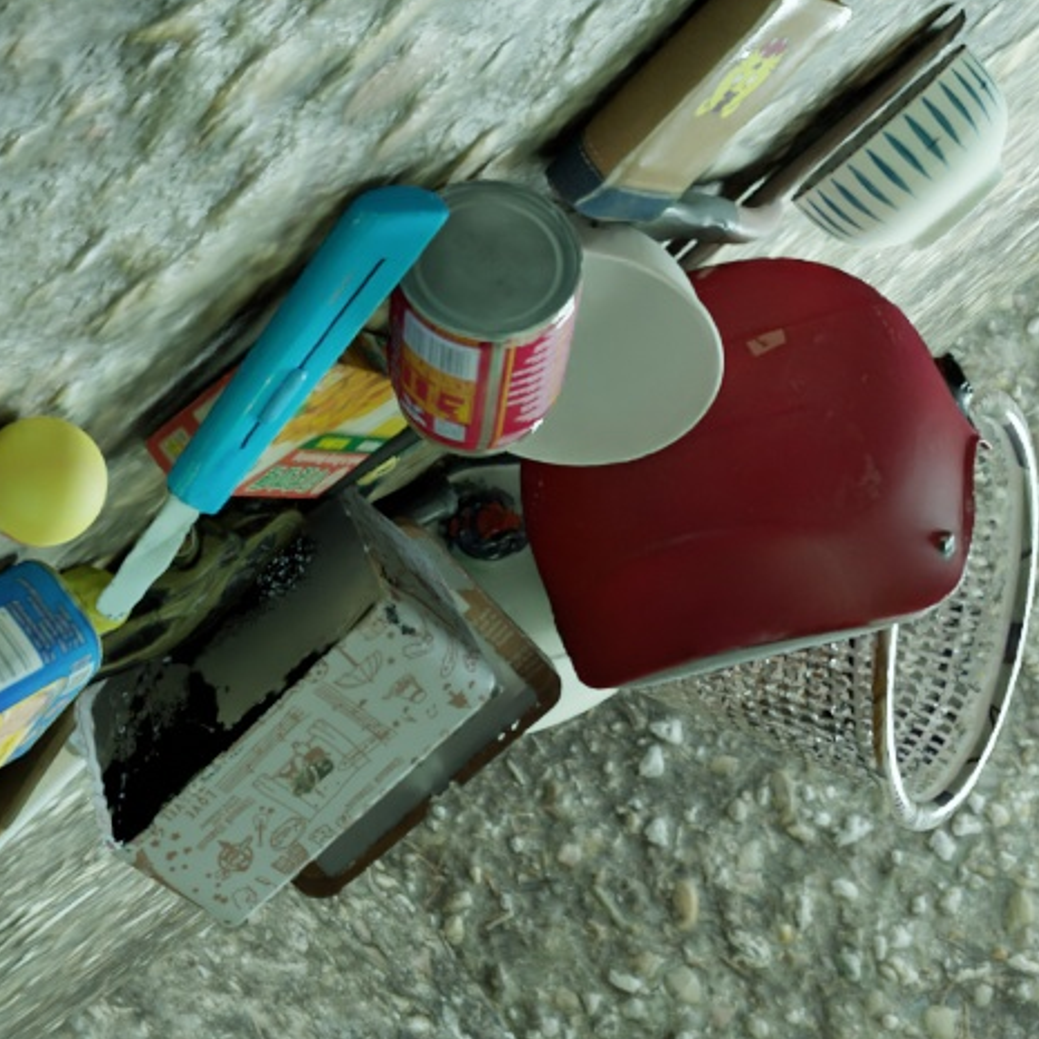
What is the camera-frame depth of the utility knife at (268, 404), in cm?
70.5
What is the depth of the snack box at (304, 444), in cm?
80.1
